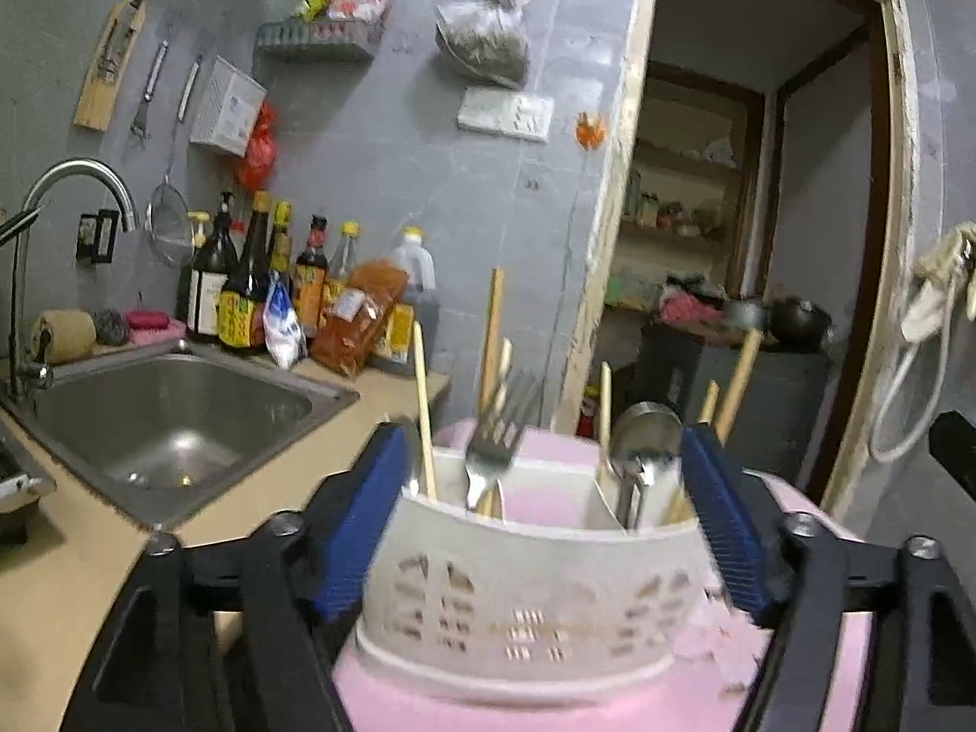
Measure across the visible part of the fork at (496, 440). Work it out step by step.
Real size ≈ 2.3 cm
Edge pixels: (475, 430), (516, 449)
Size in pixels = √((516 - 475)² + (449 - 430)²) = 45 px
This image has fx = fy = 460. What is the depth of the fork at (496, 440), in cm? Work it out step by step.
Depth = focal length · real size / size in pixels = 460 · 2.3 / 45 = 23.5 cm
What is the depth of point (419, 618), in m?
0.17
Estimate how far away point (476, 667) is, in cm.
17.5
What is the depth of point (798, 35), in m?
1.48
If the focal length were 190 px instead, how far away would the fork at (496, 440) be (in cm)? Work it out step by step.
Depth = focal length · real size / size in pixels = 190 · 2.3 / 45 = 9.7 cm
